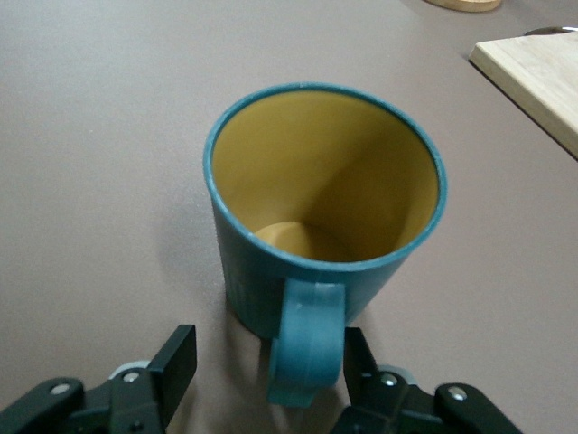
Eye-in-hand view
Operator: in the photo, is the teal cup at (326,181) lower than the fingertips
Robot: no
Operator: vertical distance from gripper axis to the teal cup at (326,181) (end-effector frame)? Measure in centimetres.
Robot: up 8.1
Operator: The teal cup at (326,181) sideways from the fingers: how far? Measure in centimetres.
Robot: right 2.8
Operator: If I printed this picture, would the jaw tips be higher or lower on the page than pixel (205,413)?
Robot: higher
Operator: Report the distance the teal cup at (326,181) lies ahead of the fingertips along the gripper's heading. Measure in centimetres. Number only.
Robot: 2.1
